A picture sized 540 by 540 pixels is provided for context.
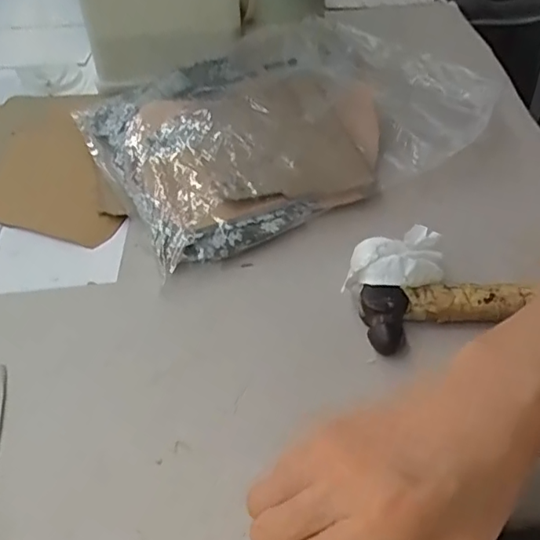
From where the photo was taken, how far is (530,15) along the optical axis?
1.186 m

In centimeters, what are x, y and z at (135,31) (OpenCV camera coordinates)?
(-12.7, -22.5, 52.7)

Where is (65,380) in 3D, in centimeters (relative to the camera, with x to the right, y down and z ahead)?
(-12.7, 6.8, 34.7)

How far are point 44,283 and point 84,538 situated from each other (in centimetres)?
19.3

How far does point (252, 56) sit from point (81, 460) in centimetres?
41.9

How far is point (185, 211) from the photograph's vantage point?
41.5cm

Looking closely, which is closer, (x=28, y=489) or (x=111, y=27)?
(x=28, y=489)

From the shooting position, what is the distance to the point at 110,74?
1.858ft

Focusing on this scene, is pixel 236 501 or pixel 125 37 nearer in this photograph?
pixel 236 501

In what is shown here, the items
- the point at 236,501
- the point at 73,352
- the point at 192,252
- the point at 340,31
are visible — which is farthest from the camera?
the point at 340,31

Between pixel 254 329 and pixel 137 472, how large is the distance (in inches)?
4.51

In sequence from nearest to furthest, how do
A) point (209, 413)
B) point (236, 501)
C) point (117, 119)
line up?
point (236, 501)
point (209, 413)
point (117, 119)

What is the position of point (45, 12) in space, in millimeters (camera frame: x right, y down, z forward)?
(-573, -657, 1423)

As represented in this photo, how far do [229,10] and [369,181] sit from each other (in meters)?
0.233

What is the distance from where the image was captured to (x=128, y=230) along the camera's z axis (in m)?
0.440

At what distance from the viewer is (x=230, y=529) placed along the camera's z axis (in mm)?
285

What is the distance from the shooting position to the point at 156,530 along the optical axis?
0.926ft

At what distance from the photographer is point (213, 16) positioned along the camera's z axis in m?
0.532

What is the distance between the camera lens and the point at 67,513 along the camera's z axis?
28.6 centimetres

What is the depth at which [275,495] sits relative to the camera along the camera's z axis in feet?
0.793

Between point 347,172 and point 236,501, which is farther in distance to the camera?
point 347,172

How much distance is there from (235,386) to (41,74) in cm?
44.2

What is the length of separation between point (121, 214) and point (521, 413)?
328 millimetres
